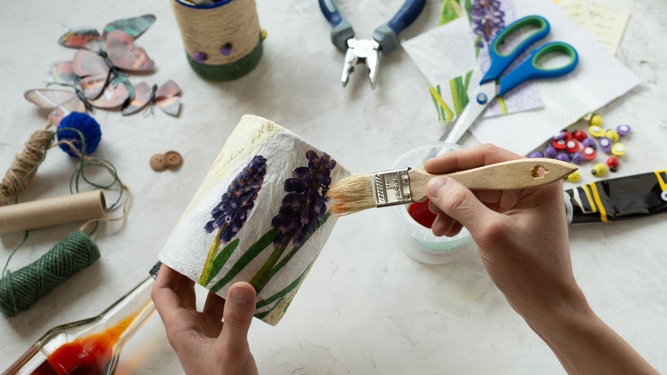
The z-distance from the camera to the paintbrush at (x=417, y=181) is 0.546 metres.
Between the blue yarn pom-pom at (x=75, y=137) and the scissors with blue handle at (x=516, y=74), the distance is 0.440 metres.
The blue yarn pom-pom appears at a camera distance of 0.726 metres.
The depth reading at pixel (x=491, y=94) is 0.764 metres.
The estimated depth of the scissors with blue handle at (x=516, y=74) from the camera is 0.767 metres.
